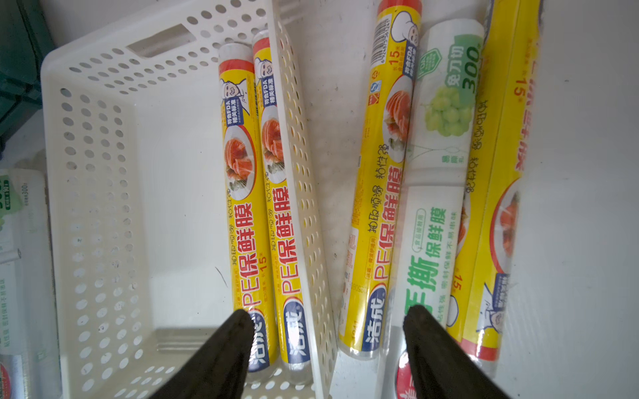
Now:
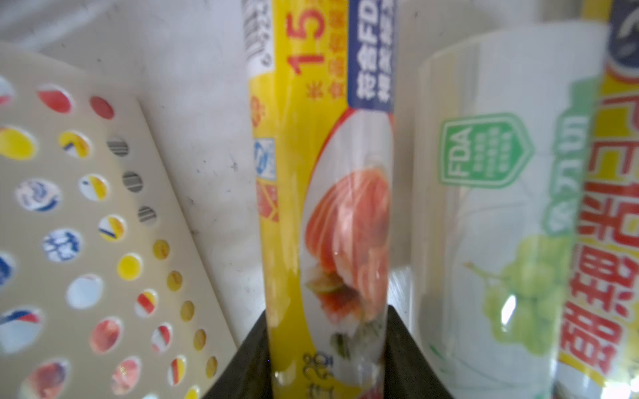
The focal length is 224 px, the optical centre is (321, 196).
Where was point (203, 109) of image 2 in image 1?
[321, 63]
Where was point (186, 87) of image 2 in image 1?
[316, 53]
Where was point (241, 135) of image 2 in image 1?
[335, 75]
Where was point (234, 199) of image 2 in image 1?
[325, 103]
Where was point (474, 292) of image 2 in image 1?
[422, 112]
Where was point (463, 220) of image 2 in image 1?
[420, 86]
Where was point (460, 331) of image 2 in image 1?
[416, 131]
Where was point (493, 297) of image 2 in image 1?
[427, 113]
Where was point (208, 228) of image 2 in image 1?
[309, 116]
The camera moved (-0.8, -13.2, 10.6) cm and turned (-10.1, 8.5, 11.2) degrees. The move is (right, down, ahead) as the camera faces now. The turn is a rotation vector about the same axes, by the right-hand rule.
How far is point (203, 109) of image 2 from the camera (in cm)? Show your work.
Match in image 1: (321, 63)
Lens distortion: small, but non-square pixels can throw off triangulation
Depth by eye ≈ 10.6 cm
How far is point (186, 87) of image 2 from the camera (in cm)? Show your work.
Match in image 1: (316, 53)
Lens distortion: small, but non-square pixels can throw off triangulation
Depth by eye ≈ 10.5 cm
